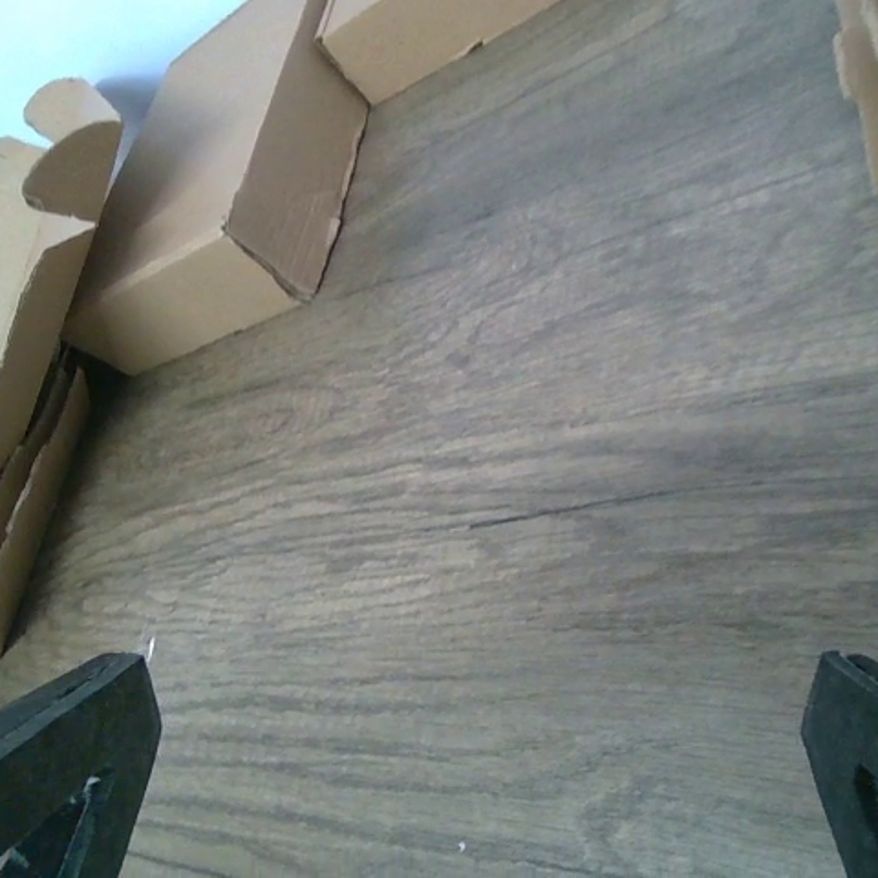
To tow the box at pixel (220, 224) toward the nearer side edge of the picture, do you pull it left?

yes

If the box at pixel (220, 224) were pushed to the right in the image, would it end up nearer the photo's centre?

yes

